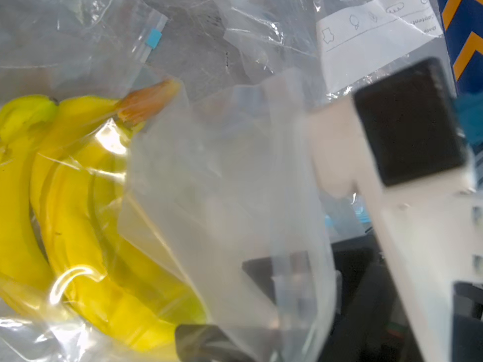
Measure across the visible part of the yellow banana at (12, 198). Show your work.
Actual span ~ 13.0 cm
Edges: (10, 306), (14, 100)
Span in pixels = sqrt((14 - 10)**2 + (306 - 100)**2) = 206 px
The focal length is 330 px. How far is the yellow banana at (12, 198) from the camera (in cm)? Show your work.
Depth = focal length * actual span / span in pixels = 330 * 13.0 / 206 = 20.8 cm
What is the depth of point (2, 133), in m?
0.208
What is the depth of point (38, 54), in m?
0.249
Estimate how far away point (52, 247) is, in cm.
20.4
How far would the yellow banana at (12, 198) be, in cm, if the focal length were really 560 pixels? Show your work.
Depth = focal length * actual span / span in pixels = 560 * 13.0 / 206 = 35.3 cm
